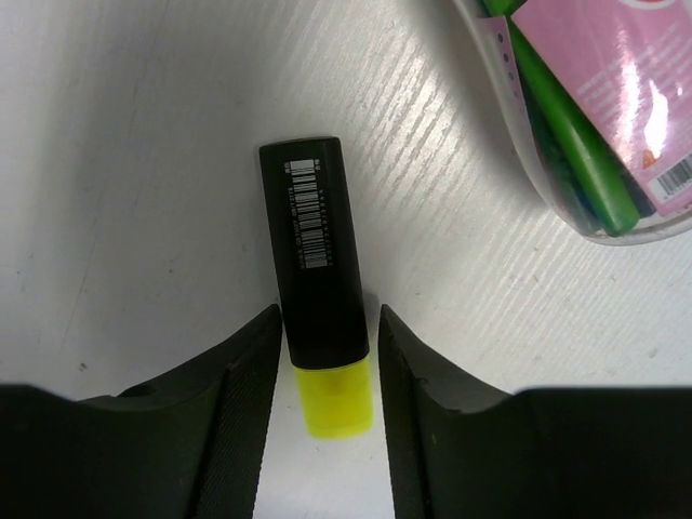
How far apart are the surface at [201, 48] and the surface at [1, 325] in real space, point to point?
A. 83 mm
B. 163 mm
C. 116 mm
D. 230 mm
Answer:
C
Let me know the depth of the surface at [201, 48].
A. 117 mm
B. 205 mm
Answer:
A
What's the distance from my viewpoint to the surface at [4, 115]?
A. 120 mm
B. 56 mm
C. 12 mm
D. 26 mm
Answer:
A
